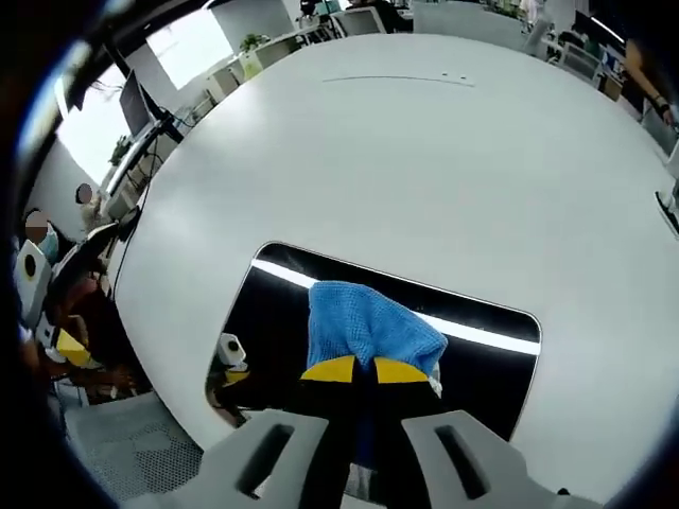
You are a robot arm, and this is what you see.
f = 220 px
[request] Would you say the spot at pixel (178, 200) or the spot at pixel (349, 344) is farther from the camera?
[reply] spot at pixel (178, 200)
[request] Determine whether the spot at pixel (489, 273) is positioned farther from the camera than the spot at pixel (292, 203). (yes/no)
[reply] no
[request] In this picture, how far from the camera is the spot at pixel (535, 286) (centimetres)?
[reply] 12.3
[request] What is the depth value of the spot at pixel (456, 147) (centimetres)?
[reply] 19.3
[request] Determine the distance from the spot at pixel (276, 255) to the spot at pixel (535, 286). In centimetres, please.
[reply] 20.6
